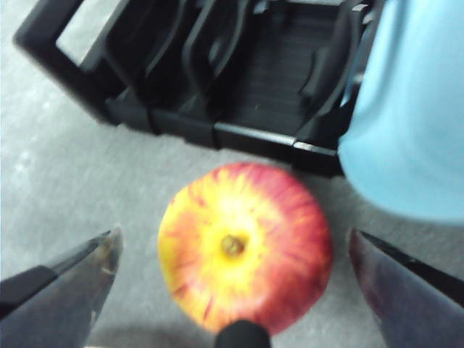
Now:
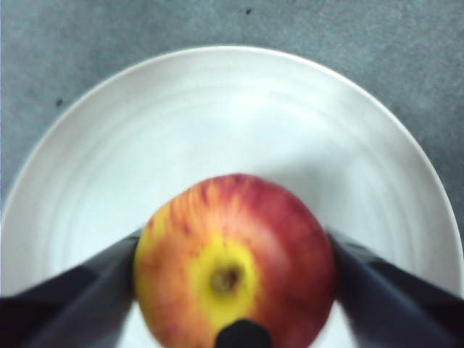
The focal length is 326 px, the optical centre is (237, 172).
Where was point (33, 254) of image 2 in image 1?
out of view
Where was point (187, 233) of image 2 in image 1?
moved
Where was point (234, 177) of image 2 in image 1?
moved
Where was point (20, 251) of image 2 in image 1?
out of view
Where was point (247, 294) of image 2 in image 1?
moved
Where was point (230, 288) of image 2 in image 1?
moved
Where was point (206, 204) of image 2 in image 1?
moved
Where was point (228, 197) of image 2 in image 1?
moved
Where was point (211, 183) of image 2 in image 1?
moved
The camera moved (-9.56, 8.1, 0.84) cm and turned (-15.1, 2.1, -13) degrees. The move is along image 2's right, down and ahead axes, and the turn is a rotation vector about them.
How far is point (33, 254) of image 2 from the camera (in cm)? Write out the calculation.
In image 1: out of view, so can't triangulate
Estimated depth ≈ 17.0 cm
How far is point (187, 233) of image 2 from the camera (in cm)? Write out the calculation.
In image 1: it moved, so can't triangulate
Estimated depth ≈ 9.6 cm
